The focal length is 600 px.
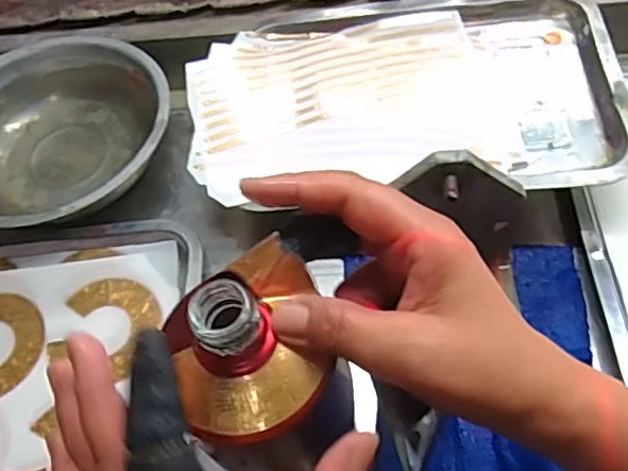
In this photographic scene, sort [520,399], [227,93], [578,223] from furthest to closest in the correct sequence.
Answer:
[227,93] → [578,223] → [520,399]

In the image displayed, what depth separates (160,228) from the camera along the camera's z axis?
479mm

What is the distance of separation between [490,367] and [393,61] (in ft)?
1.133

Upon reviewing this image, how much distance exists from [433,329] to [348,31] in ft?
1.224

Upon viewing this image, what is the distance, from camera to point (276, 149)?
461 mm

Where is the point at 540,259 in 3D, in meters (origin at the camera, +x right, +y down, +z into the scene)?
(0.170, 0.018, 0.439)

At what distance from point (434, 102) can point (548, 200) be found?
4.63 inches

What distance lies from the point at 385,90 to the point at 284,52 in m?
0.098

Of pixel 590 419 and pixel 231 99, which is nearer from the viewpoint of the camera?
pixel 590 419

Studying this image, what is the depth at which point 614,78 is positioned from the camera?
0.445 metres

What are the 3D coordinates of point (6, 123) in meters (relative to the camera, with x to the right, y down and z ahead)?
(-0.273, -0.099, 0.554)

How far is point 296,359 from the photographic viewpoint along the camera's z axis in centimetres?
24.4

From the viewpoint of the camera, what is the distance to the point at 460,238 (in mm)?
238

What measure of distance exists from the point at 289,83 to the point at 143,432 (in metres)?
0.351

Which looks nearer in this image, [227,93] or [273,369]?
[273,369]

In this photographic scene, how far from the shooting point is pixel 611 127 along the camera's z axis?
1.408ft

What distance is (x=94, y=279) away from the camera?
0.481 meters

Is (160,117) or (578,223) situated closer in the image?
(578,223)

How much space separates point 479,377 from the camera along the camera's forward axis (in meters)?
0.220

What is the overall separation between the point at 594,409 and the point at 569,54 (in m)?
0.348

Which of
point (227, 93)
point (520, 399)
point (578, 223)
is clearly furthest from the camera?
point (227, 93)

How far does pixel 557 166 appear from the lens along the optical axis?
0.428 meters

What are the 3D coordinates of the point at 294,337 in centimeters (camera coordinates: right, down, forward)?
(-0.7, 4.1, 23.9)
